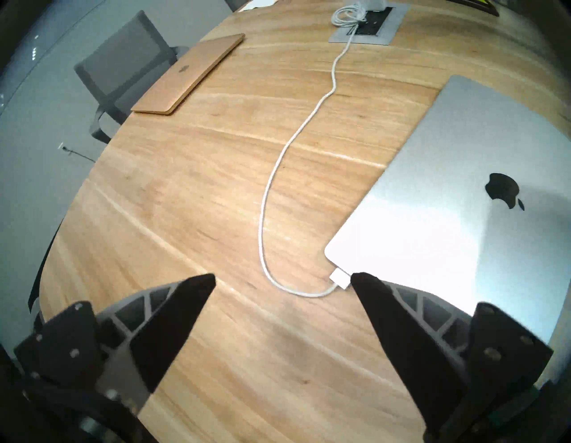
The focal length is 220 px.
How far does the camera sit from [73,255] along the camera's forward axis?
357 mm

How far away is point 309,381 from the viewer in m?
0.175

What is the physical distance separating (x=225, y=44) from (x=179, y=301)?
2.111 ft

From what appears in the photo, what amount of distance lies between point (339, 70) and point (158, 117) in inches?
15.58

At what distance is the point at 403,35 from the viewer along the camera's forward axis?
13.25 inches

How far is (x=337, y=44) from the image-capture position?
14.67 inches

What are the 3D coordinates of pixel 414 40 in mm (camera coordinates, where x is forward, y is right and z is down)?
(322, 238, -325)

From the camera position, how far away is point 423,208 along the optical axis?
19.2cm

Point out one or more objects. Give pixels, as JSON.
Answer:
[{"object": "charging cable", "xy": [268, 186]}]

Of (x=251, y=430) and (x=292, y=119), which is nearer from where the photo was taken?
(x=251, y=430)

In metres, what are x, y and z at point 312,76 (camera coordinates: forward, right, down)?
(0.345, 0.049, -0.241)

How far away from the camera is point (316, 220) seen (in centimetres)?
23.6

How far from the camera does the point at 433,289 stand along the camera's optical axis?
16.5cm

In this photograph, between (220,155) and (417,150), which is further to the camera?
(220,155)

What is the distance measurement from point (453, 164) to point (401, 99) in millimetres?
130

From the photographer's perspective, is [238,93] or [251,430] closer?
[251,430]

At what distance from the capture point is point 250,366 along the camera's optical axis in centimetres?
19.5

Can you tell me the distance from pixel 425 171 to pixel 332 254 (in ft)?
0.416
